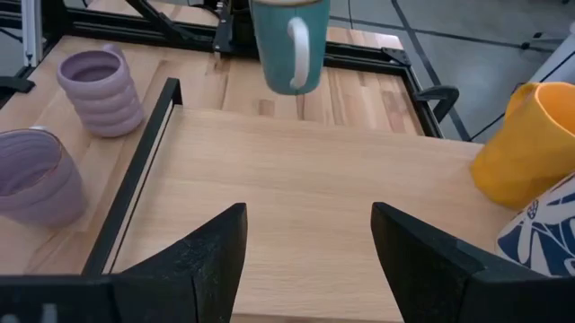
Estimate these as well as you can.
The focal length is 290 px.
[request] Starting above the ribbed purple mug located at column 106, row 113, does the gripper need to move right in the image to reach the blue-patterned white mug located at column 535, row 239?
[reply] yes
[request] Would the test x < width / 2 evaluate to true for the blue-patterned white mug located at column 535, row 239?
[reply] no
